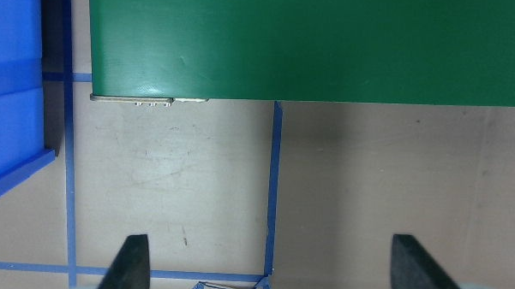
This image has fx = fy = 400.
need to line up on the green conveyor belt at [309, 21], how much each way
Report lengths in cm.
4.8 cm right, 10.6 cm up
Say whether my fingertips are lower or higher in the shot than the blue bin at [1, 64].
lower
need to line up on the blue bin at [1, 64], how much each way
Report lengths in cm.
23.7 cm left, 6.6 cm up
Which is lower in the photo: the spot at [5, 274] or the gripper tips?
the spot at [5, 274]
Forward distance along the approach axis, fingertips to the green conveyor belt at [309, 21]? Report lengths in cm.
roughly 22.7 cm
